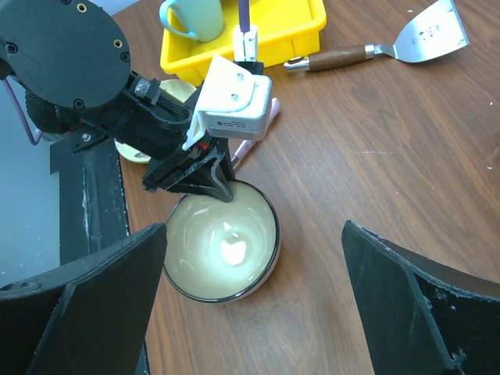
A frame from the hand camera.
**Question:** Is the cream-lined bowl at <223, 246> still farther away than 4 cm along the line the tool tip is pointing? True or false?
**Answer:** true

**Question:** What is the Euclidean distance from the gripper fingertips to the plastic bin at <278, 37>, in cm?
**Answer:** 34.8 cm

**Question:** Find the left/right offset of the cream-lined bowl at <223, 246> relative to the tips of the gripper. Use cm.
**Answer:** 3.8 cm to the left

